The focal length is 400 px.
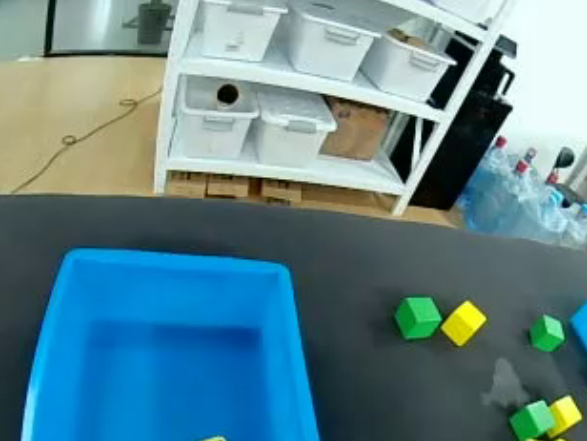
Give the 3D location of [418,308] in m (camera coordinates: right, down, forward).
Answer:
(0.119, 0.083, 0.364)

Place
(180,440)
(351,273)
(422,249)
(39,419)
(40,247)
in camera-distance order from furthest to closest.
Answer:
(422,249)
(351,273)
(40,247)
(180,440)
(39,419)

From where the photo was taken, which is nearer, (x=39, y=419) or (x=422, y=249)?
(x=39, y=419)

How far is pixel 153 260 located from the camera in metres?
0.276

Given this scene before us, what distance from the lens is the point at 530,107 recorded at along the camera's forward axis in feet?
6.848

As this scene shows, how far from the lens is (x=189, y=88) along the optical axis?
4.631 ft

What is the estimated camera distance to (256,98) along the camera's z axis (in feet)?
5.144

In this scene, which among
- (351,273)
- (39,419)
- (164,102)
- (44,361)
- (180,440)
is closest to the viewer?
(39,419)

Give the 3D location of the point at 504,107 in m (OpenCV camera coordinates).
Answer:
(0.951, -0.574, 1.663)

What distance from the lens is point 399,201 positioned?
1.883 meters

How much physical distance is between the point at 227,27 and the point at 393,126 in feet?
3.336

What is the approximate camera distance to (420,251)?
48.5 cm

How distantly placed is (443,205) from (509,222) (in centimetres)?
38.9

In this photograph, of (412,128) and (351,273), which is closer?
(351,273)

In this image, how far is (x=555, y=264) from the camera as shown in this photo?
1.875 feet

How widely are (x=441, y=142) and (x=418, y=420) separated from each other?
166.6 centimetres

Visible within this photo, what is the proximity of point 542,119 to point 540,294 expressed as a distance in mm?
2169

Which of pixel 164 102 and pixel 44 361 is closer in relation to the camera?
pixel 44 361

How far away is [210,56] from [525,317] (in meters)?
1.304

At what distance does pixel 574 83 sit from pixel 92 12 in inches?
128.63

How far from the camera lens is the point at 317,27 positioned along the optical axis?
1297 mm

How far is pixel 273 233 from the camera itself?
438mm

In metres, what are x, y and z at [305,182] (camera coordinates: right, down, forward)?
(0.055, -0.179, 1.889)
